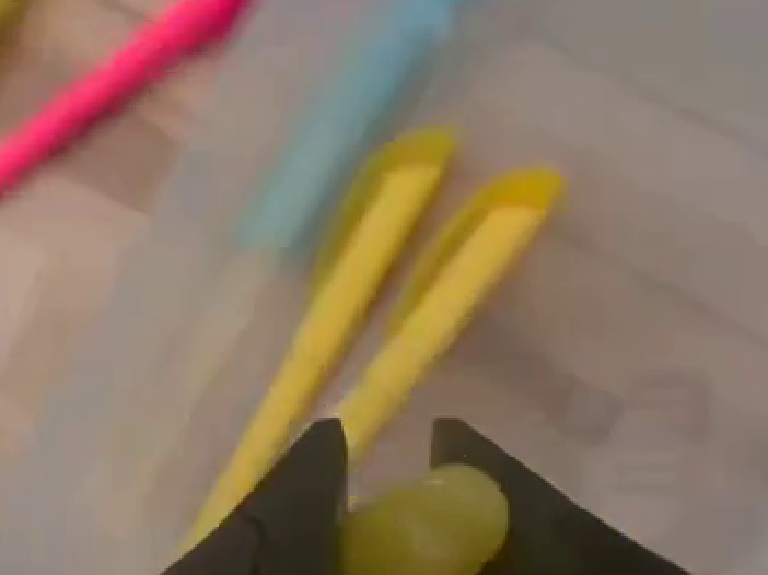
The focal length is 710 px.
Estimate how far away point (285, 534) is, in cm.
6.9
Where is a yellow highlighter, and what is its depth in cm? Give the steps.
Pixel: (486, 237)
Opposite edges: (409, 283), (465, 325)
Size in pixels = sqrt((465 - 409)^2 + (325 - 283)^2) = 70 px
True size ≈ 1.8 cm
Distance = focal length * true size / size in pixels = 710 * 1.8 / 70 = 18.3 cm
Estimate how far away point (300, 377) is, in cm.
18.8
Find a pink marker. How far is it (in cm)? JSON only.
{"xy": [195, 20], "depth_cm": 18.8}
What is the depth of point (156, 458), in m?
0.200
